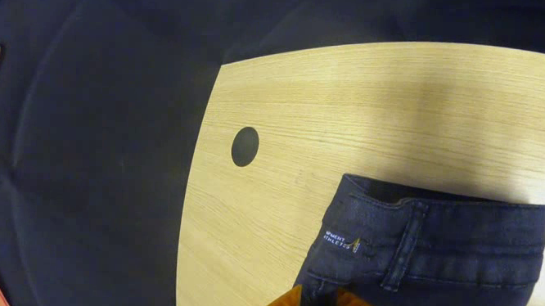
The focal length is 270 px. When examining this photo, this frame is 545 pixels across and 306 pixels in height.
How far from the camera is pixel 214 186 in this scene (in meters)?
0.379

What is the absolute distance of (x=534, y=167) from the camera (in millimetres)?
112

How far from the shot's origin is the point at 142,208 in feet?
1.256

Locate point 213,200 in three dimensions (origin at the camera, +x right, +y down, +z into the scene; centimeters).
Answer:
(-8.7, 7.6, 37.3)

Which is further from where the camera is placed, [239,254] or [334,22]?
[334,22]

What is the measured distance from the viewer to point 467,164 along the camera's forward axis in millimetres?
152

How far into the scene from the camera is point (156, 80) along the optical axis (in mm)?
367

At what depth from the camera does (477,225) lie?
12.6 cm

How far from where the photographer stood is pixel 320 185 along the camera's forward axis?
24.4cm

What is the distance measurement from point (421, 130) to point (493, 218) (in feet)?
0.319

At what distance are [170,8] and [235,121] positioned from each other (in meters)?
0.248

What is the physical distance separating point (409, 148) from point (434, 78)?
7.6cm

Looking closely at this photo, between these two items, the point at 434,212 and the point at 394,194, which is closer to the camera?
the point at 434,212

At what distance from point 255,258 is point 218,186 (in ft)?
0.443

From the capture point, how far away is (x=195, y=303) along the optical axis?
1.215 feet

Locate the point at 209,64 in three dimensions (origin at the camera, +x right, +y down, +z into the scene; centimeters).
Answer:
(-11.7, -18.0, 43.8)

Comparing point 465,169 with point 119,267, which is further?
point 119,267

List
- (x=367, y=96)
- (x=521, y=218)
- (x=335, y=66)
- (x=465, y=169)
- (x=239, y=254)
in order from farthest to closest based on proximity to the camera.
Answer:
(x=239, y=254)
(x=335, y=66)
(x=367, y=96)
(x=465, y=169)
(x=521, y=218)

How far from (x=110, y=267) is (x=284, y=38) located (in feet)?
1.931

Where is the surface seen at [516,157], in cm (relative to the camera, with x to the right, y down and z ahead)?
(16.8, -0.2, 12.5)

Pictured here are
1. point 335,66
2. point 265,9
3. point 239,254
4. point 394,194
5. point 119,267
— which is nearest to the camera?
point 394,194

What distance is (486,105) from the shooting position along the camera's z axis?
0.149 m

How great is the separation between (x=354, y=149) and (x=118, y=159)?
324 millimetres
